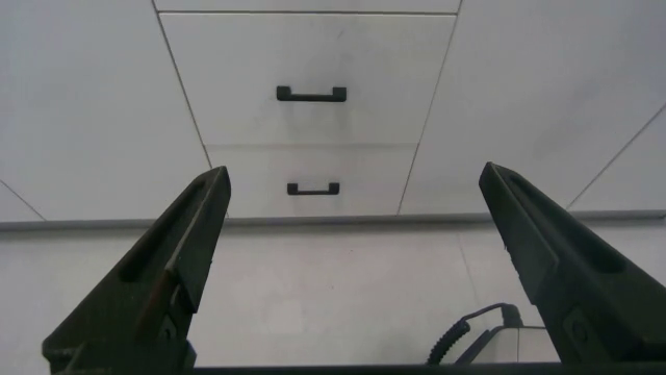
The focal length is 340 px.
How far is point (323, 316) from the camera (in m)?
0.693
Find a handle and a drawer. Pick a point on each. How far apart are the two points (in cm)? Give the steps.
Handle: at (283, 93), depth ~ 47.1 cm
Drawer: at (244, 53), depth ~ 44.2 cm
Gap across the image ~ 6.5 cm
Depth gap = 47.1 - 44.2 = 2.9 cm
Straight-line distance = sqrt(gap across the image**2 + depth gap**2) = sqrt(6.5**2 + 2.9**2) = 7.1 cm
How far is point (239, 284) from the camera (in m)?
0.724
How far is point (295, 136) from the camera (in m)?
0.553
